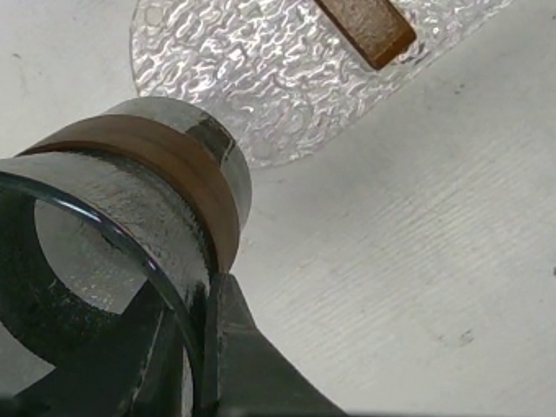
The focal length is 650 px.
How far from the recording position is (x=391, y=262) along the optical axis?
327 millimetres

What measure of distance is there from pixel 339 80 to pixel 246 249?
0.313 ft

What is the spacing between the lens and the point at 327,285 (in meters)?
0.332

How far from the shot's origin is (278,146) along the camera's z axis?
0.318 m

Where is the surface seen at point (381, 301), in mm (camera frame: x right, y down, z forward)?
(52, 47, 332)

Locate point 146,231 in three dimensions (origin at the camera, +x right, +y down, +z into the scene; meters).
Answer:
(-0.024, 0.004, 0.117)

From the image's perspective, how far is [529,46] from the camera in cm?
30.1

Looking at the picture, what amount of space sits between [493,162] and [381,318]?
94mm

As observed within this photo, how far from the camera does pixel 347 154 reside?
317 millimetres

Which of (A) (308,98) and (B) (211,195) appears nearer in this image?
(B) (211,195)

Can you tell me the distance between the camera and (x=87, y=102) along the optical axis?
1.053 feet

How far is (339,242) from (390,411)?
0.095m

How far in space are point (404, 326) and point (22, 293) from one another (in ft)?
0.695

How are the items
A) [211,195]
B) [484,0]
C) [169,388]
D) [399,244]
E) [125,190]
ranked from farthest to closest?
[399,244], [484,0], [211,195], [125,190], [169,388]

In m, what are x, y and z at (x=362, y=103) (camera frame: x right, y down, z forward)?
(0.039, -0.050, 0.311)

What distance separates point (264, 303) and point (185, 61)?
129 millimetres

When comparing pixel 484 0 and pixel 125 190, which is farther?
pixel 484 0

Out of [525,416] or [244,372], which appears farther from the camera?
[525,416]

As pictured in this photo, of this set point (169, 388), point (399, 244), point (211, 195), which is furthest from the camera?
point (399, 244)

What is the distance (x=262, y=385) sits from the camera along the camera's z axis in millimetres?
81

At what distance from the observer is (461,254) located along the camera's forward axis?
324mm

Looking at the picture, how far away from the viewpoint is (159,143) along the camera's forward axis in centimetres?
15.9

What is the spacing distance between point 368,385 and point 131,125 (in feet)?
0.740
